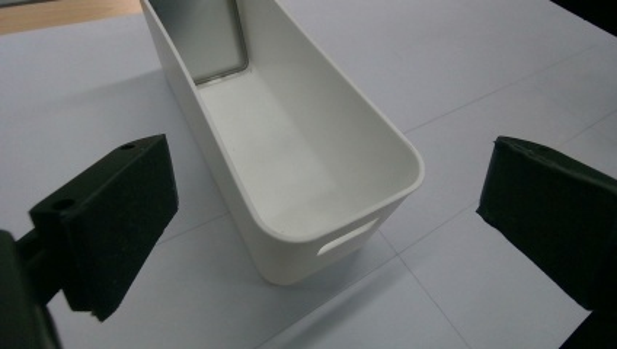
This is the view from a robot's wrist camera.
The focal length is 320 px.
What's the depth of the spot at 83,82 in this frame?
11.9 in
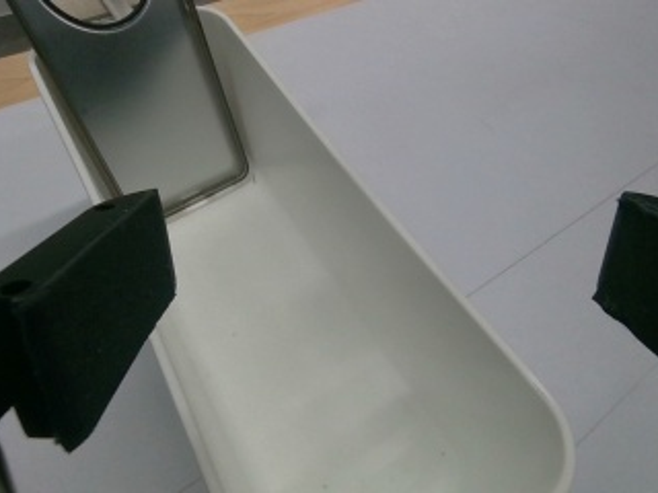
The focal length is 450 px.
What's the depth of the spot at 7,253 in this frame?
10.4 in
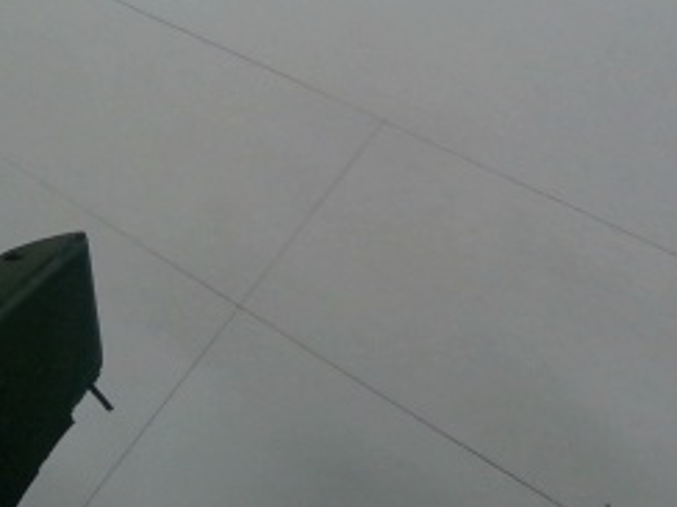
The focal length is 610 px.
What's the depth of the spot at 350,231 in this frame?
8.4 in
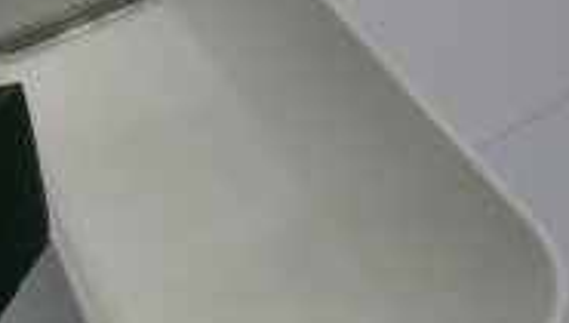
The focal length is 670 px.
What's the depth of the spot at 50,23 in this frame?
11.9 in
